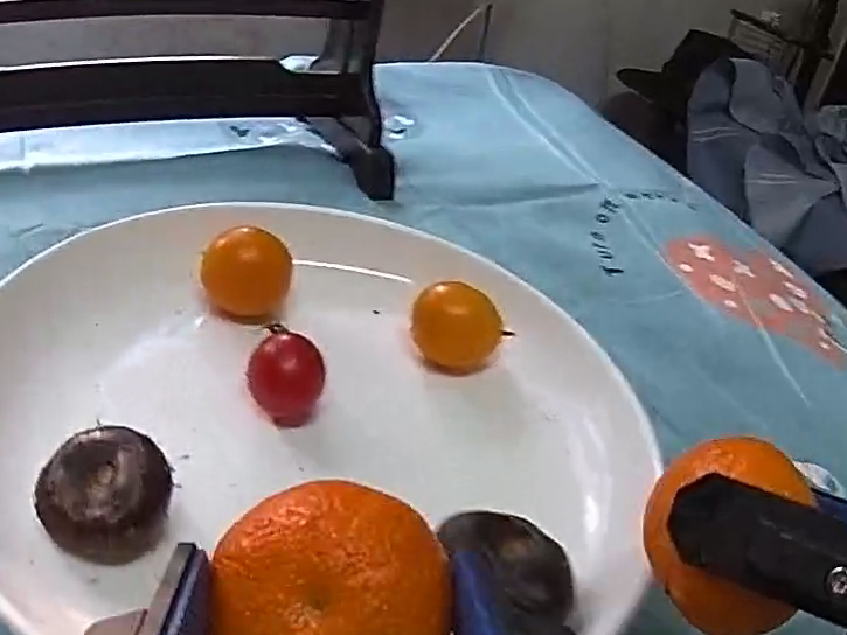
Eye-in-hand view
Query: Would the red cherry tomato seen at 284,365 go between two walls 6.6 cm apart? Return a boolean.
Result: True
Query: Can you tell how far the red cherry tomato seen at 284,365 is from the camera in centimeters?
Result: The red cherry tomato seen at 284,365 sits about 25.5 cm away.
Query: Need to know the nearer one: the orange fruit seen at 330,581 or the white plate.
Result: Should be the orange fruit.
